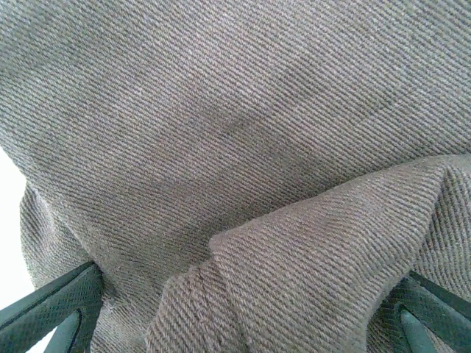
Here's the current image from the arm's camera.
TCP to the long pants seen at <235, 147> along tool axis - 0.015 m
